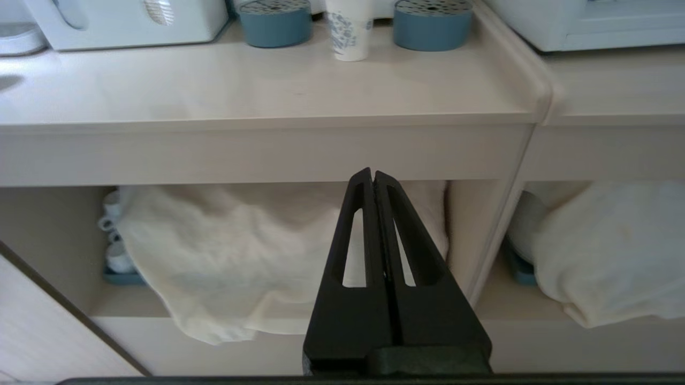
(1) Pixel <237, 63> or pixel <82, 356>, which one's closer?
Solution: Pixel <237, 63>
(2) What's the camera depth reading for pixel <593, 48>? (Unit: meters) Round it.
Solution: 0.47 m
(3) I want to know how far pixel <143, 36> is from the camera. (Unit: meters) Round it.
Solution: 0.58 m
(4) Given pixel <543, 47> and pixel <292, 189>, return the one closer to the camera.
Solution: Pixel <543, 47>
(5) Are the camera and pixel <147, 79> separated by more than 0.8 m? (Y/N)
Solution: N
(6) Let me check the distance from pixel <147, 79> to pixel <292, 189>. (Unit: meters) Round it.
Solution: 0.32 m
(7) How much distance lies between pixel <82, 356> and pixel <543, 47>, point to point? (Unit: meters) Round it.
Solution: 1.18 m
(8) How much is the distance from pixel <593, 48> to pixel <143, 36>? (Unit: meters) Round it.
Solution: 0.68 m
